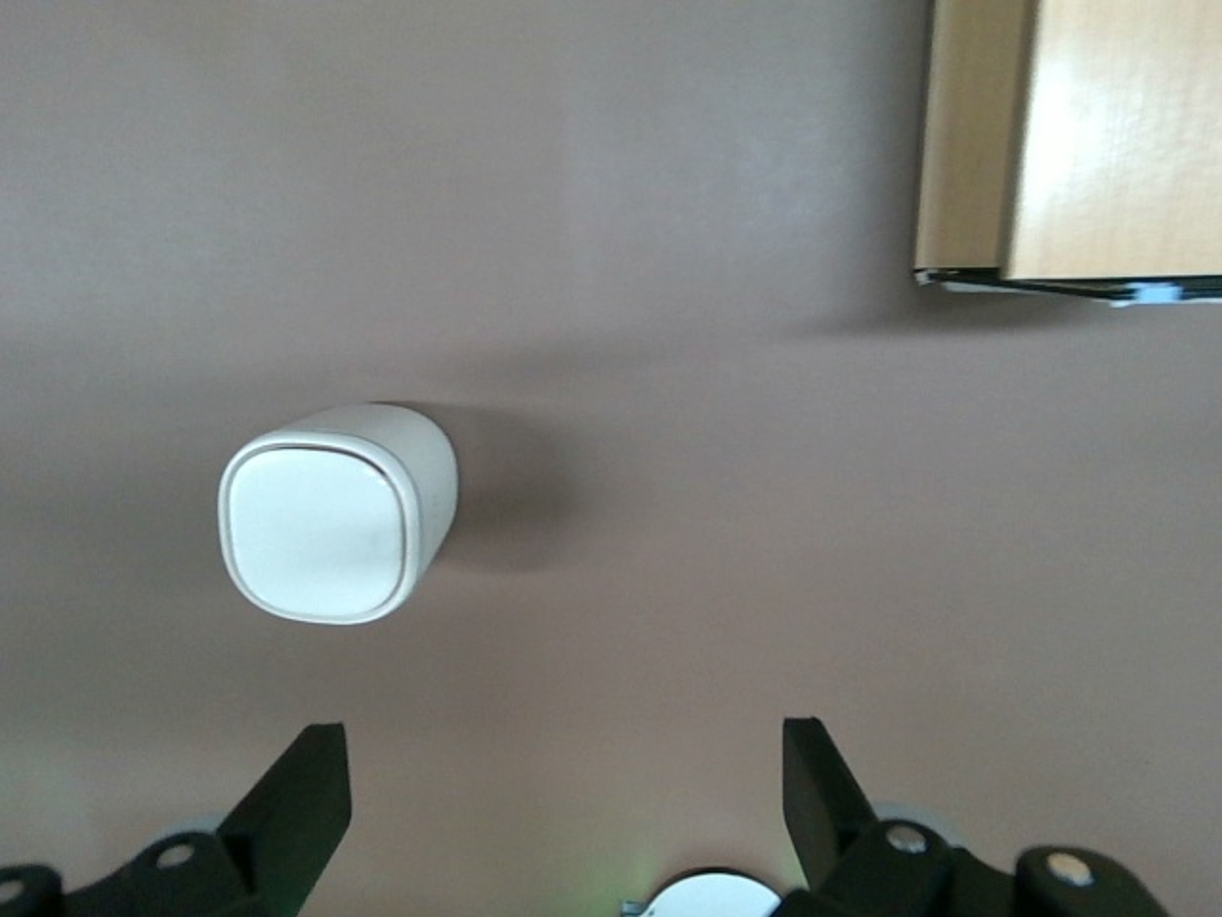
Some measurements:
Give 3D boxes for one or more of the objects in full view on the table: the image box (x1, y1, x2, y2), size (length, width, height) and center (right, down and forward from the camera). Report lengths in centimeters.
- white round object: [218, 405, 458, 625], [13.3, 13.1, 13.8], [-18.3, 2.5, 53.7] cm

